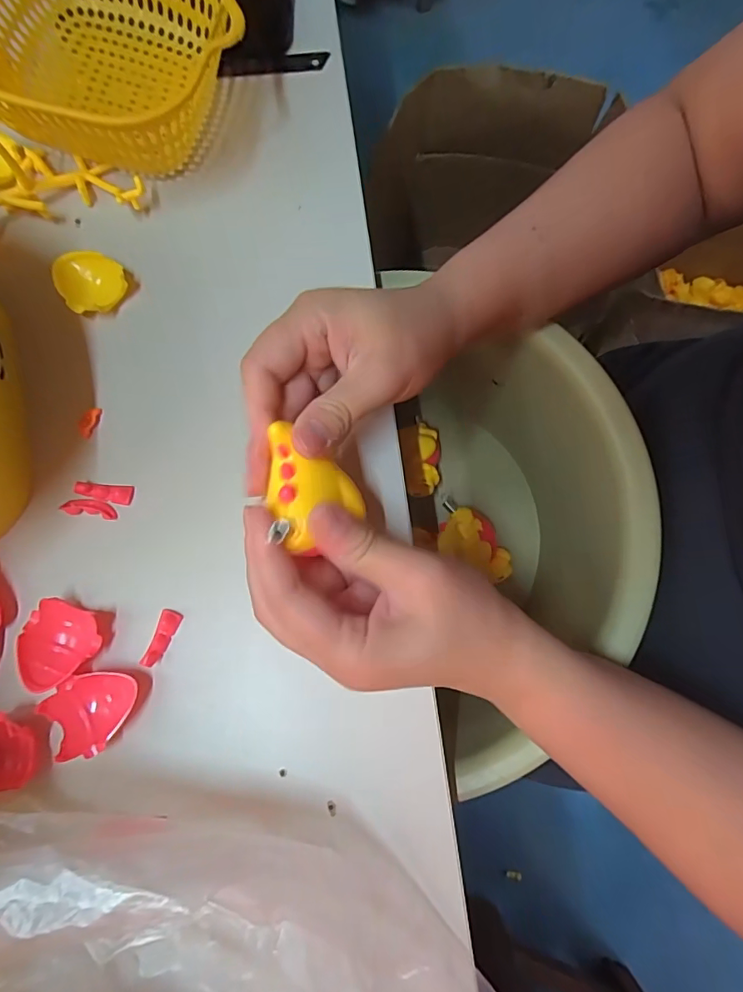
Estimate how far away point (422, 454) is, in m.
0.392
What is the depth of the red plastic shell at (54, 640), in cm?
25.1
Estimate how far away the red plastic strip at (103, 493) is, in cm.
27.5
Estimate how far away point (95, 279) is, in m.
0.290
